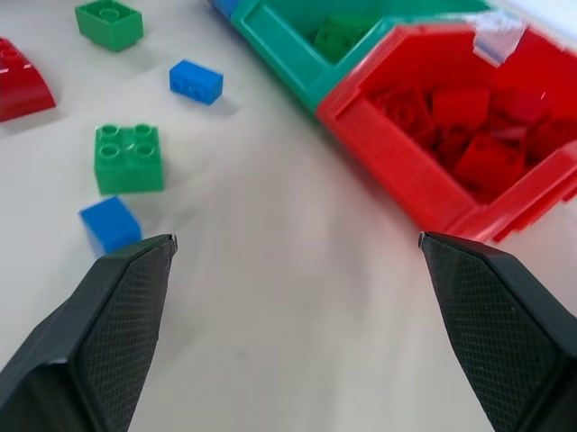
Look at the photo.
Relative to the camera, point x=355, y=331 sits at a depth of 16 cm.
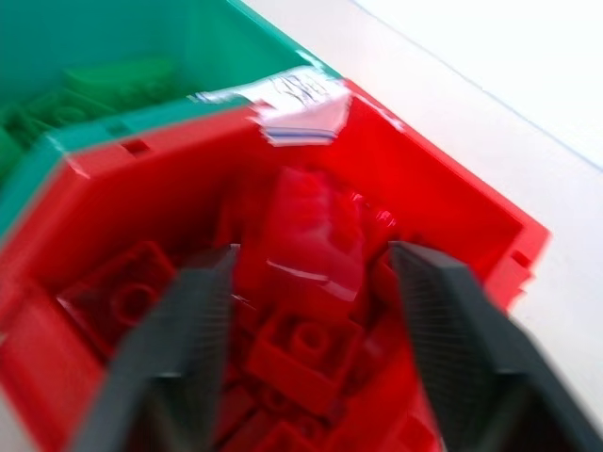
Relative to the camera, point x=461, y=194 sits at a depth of 16 cm.
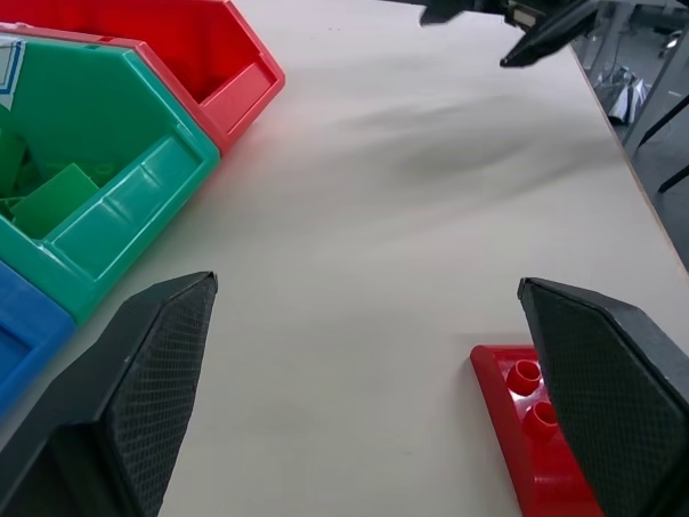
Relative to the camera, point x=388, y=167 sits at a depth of 29 cm.
